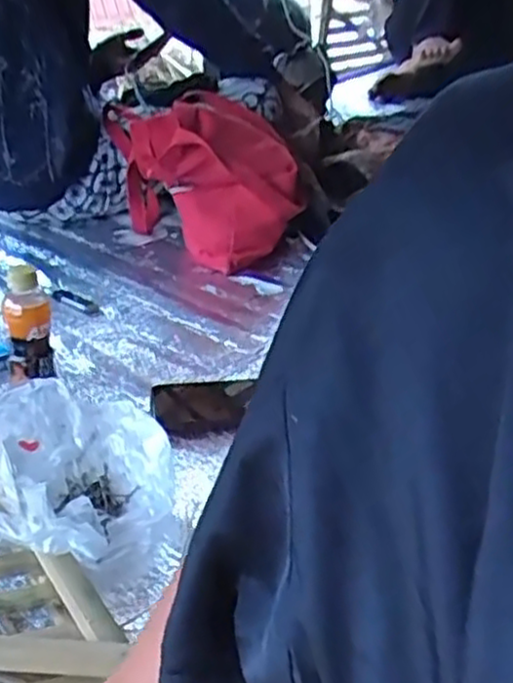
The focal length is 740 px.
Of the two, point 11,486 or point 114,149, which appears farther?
point 114,149

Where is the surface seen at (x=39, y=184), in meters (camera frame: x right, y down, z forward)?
(-0.360, -0.258, 1.244)

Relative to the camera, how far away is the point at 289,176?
1.14 metres

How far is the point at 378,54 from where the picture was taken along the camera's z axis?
249.4 centimetres

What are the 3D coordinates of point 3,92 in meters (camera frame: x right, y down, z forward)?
(-0.386, -0.378, 1.154)

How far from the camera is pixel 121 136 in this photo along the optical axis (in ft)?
4.09

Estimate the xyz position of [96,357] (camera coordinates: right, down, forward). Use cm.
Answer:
(-19.2, 1.9, 88.5)

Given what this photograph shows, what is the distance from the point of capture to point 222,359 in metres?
0.91

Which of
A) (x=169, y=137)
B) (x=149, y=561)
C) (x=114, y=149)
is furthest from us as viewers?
(x=114, y=149)

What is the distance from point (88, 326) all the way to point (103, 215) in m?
0.41

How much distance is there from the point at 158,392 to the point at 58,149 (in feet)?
1.90

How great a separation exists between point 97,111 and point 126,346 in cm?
61.2

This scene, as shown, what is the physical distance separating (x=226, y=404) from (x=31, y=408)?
0.800 ft

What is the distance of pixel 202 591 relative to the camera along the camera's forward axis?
26.8 cm

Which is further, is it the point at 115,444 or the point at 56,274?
the point at 56,274

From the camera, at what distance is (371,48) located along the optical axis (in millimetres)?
2599

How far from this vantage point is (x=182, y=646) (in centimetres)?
28.2

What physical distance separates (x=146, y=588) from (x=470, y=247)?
454 millimetres

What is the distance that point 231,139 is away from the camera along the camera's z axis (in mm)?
1126

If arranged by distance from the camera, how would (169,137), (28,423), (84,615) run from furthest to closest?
(169,137), (28,423), (84,615)

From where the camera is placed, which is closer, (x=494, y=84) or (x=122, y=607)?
(x=494, y=84)

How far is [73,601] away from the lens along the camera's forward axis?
526mm

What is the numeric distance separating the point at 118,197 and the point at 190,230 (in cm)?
22.9
